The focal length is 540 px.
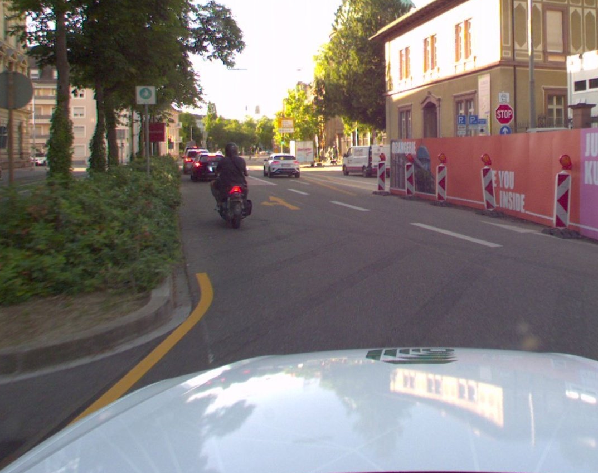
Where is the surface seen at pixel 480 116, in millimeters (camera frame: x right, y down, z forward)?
(9575, -6099, 26928)

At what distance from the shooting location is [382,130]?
43650 mm

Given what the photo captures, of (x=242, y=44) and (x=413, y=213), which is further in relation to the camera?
(x=242, y=44)

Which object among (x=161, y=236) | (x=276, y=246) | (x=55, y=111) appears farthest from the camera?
(x=55, y=111)

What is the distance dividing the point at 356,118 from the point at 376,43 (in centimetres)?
612

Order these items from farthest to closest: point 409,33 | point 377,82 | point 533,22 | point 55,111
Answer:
point 377,82 > point 409,33 > point 533,22 > point 55,111

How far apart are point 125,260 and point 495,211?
30.2 feet

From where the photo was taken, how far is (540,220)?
11.0 meters

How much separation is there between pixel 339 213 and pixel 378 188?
9.62 meters

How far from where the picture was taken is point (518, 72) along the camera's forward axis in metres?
24.8

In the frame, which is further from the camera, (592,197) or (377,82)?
(377,82)

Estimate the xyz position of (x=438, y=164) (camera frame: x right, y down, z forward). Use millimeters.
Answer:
(4120, -2031, 15393)

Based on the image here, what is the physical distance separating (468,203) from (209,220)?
6.97 m

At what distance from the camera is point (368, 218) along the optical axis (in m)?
12.1

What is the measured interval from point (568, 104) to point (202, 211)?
17.2 metres

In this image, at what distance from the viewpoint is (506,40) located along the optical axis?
24.3m

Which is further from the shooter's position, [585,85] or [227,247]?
[585,85]

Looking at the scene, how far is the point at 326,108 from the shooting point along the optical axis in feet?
136

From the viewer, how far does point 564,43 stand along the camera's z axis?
25.2 metres

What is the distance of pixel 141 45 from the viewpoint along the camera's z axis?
727 inches

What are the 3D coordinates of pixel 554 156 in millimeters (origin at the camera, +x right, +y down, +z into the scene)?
(5119, -1511, 10041)

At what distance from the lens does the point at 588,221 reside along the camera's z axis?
29.7ft

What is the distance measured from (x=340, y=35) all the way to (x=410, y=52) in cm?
831
